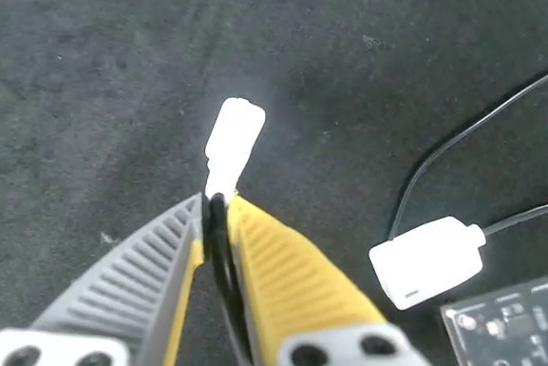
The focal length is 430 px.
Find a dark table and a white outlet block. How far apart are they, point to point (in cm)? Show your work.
Dark table: at (54, 32), depth ≈ 18.5 cm
White outlet block: at (426, 262), depth ≈ 21.9 cm
Difference in the image plane ≈ 20.4 cm
Depth difference = 21.9 - 18.5 = 3.4 cm
Straight-line distance = √(difference in the image plane² + depth difference²) = √(20.4² + 3.4²) = 20.7 cm
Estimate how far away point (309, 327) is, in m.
0.084
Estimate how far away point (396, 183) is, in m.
0.216
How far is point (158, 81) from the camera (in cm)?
19.3
